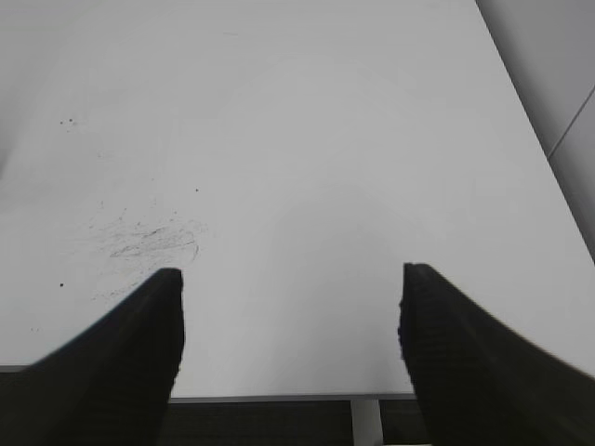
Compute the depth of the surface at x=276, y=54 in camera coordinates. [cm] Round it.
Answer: Around 56cm
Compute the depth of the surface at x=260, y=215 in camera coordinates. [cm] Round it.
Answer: Around 42cm
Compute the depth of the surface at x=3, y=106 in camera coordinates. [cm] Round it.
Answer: Around 50cm
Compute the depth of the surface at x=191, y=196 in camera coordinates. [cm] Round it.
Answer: Around 43cm
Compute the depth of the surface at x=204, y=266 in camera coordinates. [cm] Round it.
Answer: Around 39cm
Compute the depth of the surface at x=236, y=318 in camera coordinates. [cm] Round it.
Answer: Around 36cm
